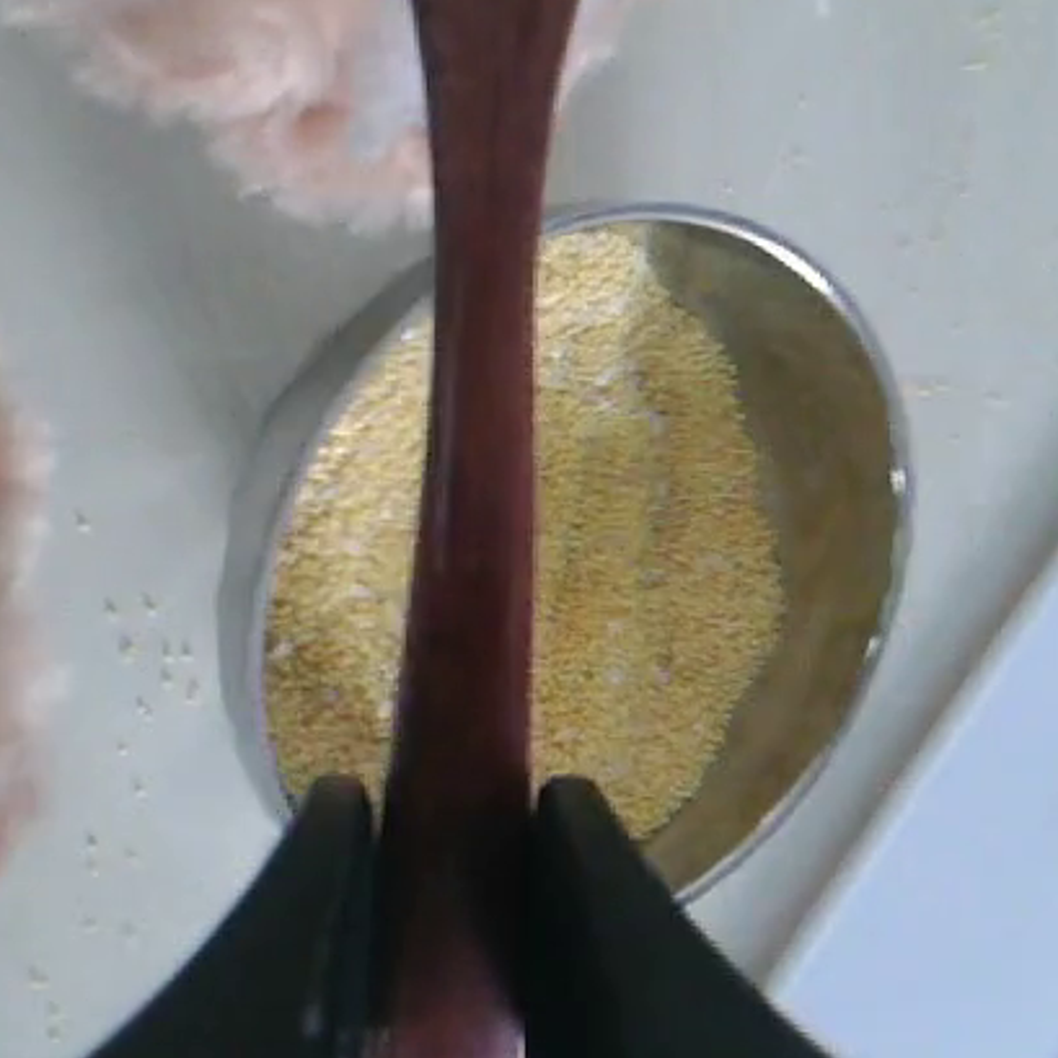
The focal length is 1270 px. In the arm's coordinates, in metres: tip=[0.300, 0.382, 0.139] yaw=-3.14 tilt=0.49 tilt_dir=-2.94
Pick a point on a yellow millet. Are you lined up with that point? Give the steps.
Yellow millet: pixel (660, 598)
Spot straight below the gripper: (99, 518)
Gap right in the image ≈ 0.106 m
Gap up in the image ≈ -0.019 m
Image right, in the arm's axes = (cos(yaw), sin(yaw)) = (cos(-3.14), sin(-3.14)) = (-1.000, -0.002)
Image up, in the arm's axes = (-sin(yaw), cos(yaw)) = (0.002, -1.000)
Move = gap right × image right + gap up × image up = 0.106 × (-1.000, -0.002) + (-0.019) × (0.002, -1.000) = (-0.106, 0.019) m
New position = tip + move = (0.300, 0.382) + (-0.106, 0.019) = (0.194, 0.401) m
Length of the move = √((-0.106)² + 0.019²) = 0.108 m
Lined up (within 0.02 m)? 0.108 ≥ 0.02, so no
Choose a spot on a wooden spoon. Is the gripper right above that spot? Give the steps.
Wooden spoon: pixel (495, 24)
Spot straight below the gripper: (99, 518)
Gap right in the image ≈ 0.002 m
Gap up in the image ≈ 0.074 m
Image right, in the arm's axes = (cos(yaw), sin(yaw)) = (cos(-3.14), sin(-3.14)) = (-1.000, -0.002)
Image up, in the arm's axes = (-sin(yaw), cos(yaw)) = (0.002, -1.000)
Move = gap right × image right + gap up × image up = 0.002 × (-1.000, -0.002) + 0.074 × (0.002, -1.000) = (-0.002, -0.074) m
New position = tip + move = (0.300, 0.382) + (-0.002, -0.074) = (0.298, 0.308) m
Length of the move = √((-0.002)² + (-0.074)²) = 0.074 m
Lined up (within 0.02 m)? 0.074 ≥ 0.02, so no
